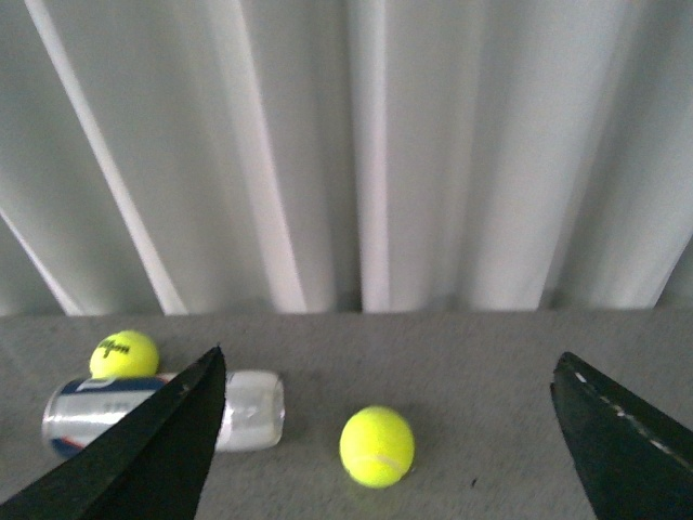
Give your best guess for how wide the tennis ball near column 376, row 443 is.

6.7 cm.

